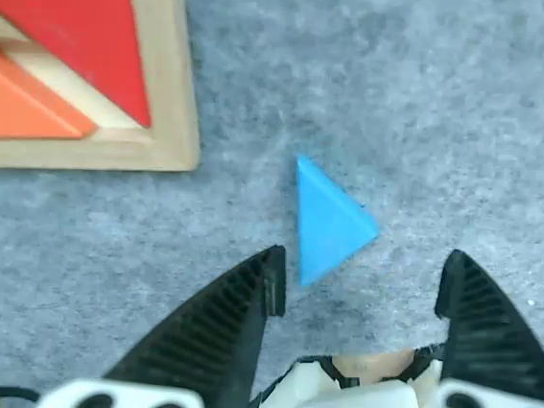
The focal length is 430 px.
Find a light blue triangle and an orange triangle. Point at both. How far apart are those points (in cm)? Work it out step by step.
Light blue triangle: pixel (335, 226), depth: about 13.1 cm
Orange triangle: pixel (30, 110), depth: about 11.2 cm
Gap across the image: about 8.6 cm
Depth gap = 13.1 - 11.2 = 1.9 cm
Total distance = sqrt(gap across the image^2 + depth gap^2) = sqrt(8.6^2 + 1.9^2) = 8.8 cm
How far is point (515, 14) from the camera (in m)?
0.110
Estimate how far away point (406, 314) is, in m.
0.162
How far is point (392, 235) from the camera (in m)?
0.144
